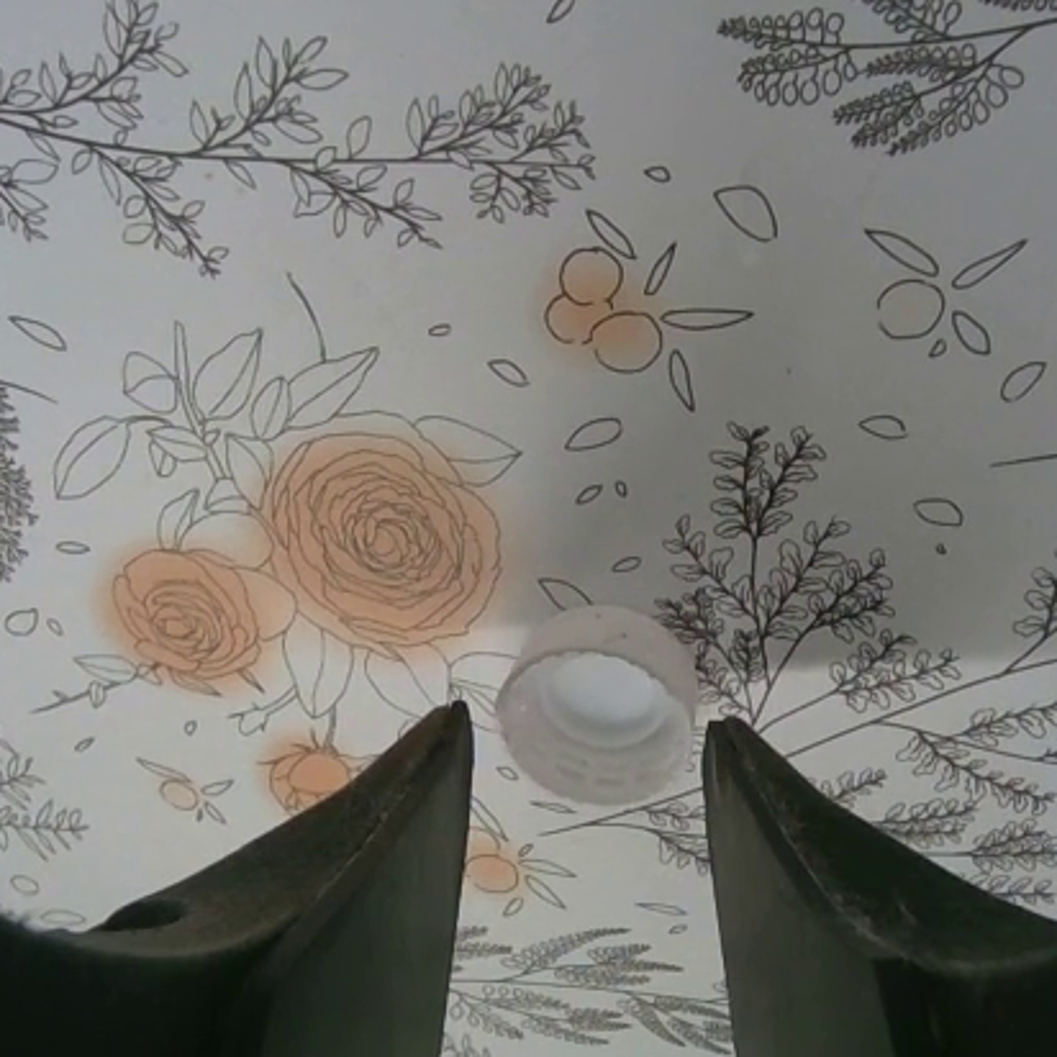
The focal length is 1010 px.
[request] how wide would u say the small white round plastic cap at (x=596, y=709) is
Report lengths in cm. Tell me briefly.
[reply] Maybe 2.9 centimeters.
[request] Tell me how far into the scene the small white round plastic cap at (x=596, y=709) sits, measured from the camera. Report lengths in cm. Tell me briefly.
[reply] Approximately 14.6 centimeters.
